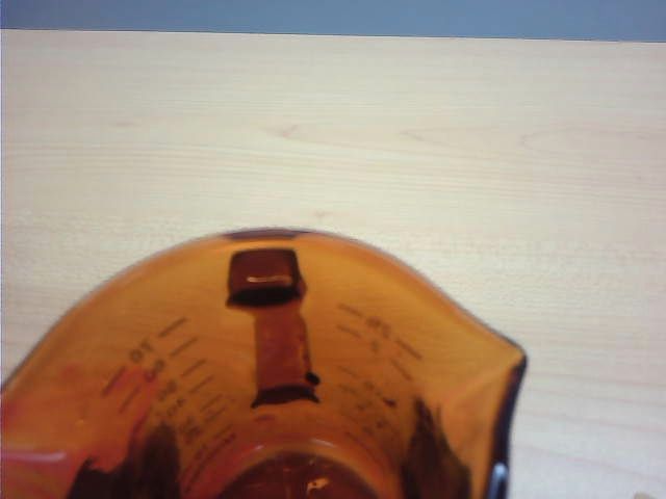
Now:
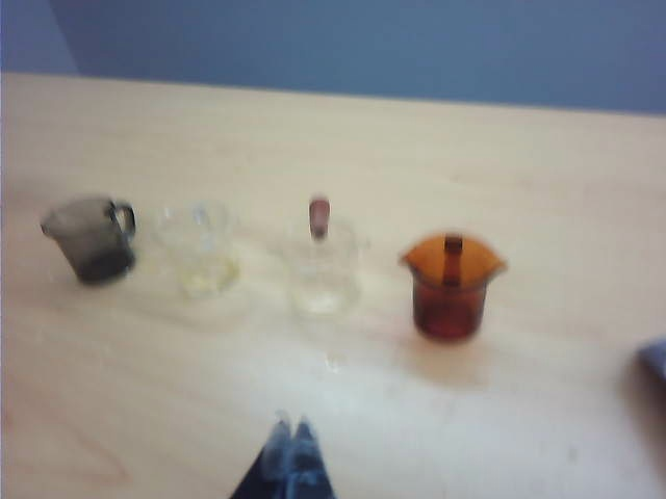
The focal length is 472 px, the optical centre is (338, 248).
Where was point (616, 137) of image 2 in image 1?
[529, 73]
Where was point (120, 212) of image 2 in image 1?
out of view
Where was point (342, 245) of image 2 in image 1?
out of view
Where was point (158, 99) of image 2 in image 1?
out of view
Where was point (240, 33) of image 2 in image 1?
out of view
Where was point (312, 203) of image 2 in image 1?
out of view
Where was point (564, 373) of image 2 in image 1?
out of view
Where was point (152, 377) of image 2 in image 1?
out of view
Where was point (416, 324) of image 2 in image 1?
out of view
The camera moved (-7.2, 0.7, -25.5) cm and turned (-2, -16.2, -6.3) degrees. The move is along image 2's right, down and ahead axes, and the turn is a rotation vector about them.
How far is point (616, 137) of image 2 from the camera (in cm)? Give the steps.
Match in image 1: (529, 73)
Lens distortion: small
Corrected for the turn = (529, 73) rotated by (2, 16.2, 6.3) degrees = (739, 54)
Shift in x = 739 - 616 = 123 px
Pixels from centre = 739 - 338 = 401 px
Depth = (focal length * move right - pixels from centre * move ahead) / shift = (472 * (-7.2) - 401 * (-25.5)) / 123 = (-3398.4 - (-10225.5)) / 123 = 6827.1 / 123 = 55.5 cm
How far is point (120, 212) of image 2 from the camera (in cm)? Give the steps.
Match in image 1: out of view, so can't triangulate
Depth ~ 43.3 cm
